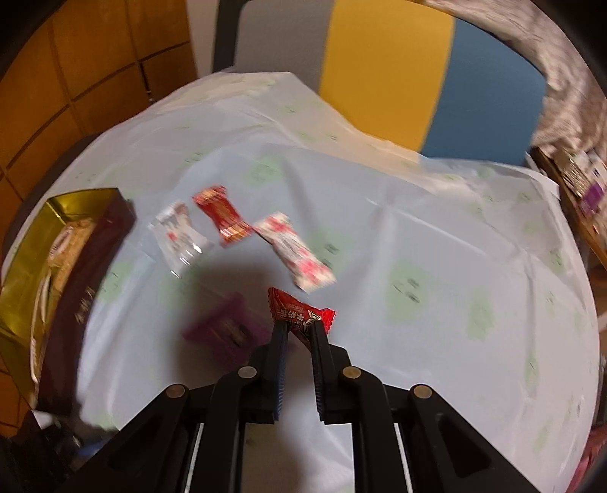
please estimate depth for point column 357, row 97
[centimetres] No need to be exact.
In camera coordinates, point column 357, row 97 has a depth of 59 centimetres.
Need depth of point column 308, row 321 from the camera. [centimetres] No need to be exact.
The estimated depth of point column 308, row 321 from the camera is 11 centimetres.
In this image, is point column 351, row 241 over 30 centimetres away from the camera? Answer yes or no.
No.
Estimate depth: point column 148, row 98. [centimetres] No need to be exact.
The depth of point column 148, row 98 is 77 centimetres.
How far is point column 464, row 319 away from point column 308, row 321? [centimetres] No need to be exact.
The direct distance between point column 464, row 319 and point column 308, row 321 works out to 18 centimetres.
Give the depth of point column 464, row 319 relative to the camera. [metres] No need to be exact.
From where the picture was taken, point column 464, row 319 is about 0.19 metres away.
